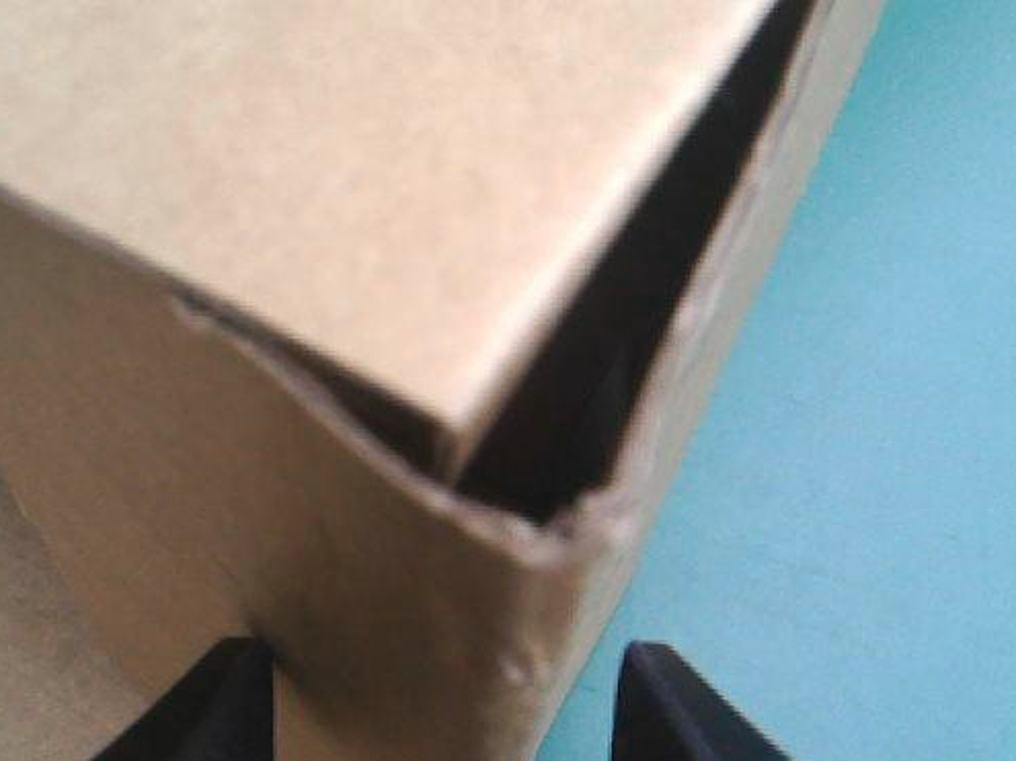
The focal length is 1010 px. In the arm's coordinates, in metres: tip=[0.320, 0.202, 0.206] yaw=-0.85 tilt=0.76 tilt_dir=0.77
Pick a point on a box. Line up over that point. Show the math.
Box: at (327, 312)
Where the gripper would land: (444, 711)
Error right in the picture ≈ -0.008 m
Error up in the picture ≈ 0.021 m
Picture right, in the arm's axes = (cos(yaw), sin(yaw)) = (cos(-0.85), sin(-0.85)) = (0.660, -0.751)
Picture up, in the arm's axes = (-sin(yaw), cos(yaw)) = (0.751, 0.660)
Move = error right × picture right + error up × picture up = -0.008 × (0.660, -0.751) + 0.021 × (0.751, 0.660) = (0.010, 0.020) m
New position = tip + move = (0.320, 0.202) + (0.010, 0.020) = (0.330, 0.222) m
Distance to move = √(0.010² + 0.020²) = 0.022 m
Lined up before moving (within 0.02 m)? 0.022 ≥ 0.02, so no
